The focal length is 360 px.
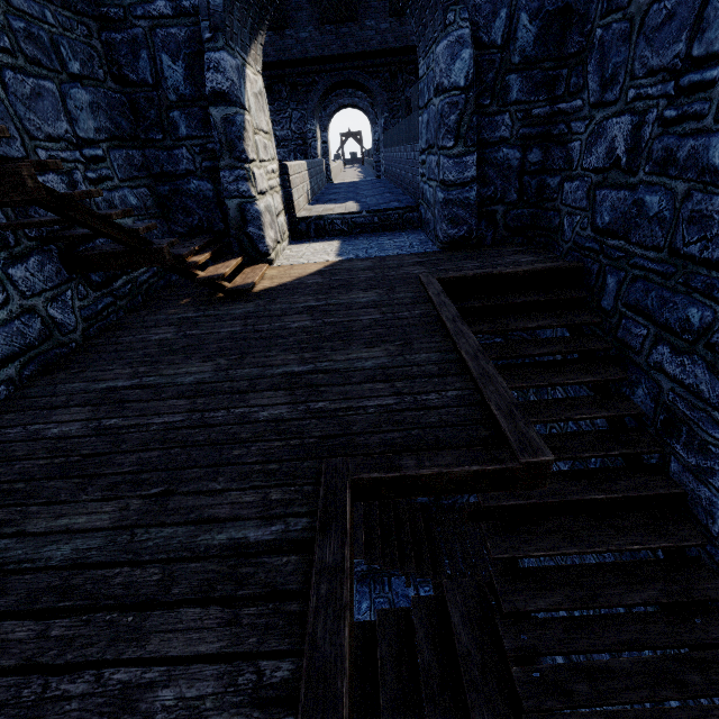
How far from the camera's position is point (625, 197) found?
12.8 ft

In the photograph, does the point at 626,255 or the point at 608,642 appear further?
the point at 626,255

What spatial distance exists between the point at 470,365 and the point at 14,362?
152 inches

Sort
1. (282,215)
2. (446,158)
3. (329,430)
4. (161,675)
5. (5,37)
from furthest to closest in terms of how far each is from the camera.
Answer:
(282,215)
(446,158)
(5,37)
(329,430)
(161,675)

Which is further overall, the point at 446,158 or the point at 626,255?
the point at 446,158

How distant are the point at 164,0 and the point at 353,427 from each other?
5.86m

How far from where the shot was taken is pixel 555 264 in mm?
4586

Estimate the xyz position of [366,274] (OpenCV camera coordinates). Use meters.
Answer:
(0.10, -1.21, 5.14)

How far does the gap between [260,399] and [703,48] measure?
452 cm

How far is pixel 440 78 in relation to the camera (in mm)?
4938

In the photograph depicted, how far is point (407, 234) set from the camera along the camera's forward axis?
734 cm

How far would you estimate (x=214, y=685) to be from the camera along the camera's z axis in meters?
1.21

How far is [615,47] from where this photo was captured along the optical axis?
153 inches

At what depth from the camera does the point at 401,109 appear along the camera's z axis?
1357 cm

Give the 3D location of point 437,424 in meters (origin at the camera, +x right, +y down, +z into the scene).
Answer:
(0.49, 0.40, 2.25)

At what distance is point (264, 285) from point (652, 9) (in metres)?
4.98

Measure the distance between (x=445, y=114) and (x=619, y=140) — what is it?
2.19 metres

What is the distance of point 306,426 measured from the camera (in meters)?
2.34

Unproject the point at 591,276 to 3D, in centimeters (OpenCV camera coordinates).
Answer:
(297, -106, 461)

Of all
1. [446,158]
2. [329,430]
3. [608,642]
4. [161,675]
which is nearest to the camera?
[161,675]

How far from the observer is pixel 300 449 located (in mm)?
2156

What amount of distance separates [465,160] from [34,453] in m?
5.76
